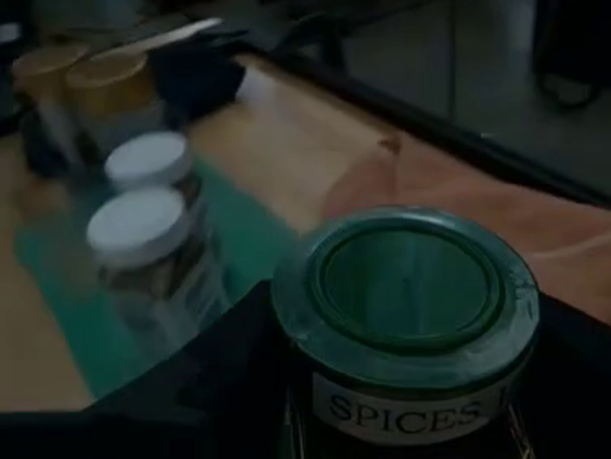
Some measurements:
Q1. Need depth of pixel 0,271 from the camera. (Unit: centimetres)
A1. It's about 42 cm away.

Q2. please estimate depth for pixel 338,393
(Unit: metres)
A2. Maybe 0.08 m.

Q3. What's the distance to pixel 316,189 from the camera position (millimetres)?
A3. 444 mm, roughly.

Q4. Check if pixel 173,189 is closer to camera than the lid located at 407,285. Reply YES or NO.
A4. NO

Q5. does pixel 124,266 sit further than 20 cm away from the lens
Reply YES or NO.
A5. YES

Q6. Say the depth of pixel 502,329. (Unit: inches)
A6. Estimated at 3 in.

